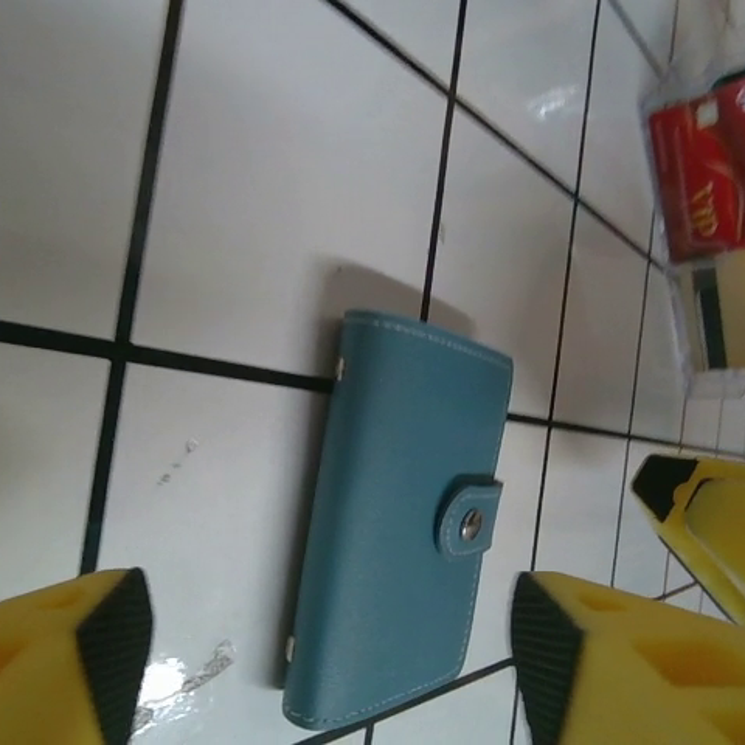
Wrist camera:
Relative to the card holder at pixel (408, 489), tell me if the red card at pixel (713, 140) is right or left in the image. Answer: Right
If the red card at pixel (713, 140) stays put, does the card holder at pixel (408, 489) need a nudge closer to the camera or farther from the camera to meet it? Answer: Farther
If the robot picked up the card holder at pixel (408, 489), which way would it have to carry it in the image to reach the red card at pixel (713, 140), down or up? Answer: Up
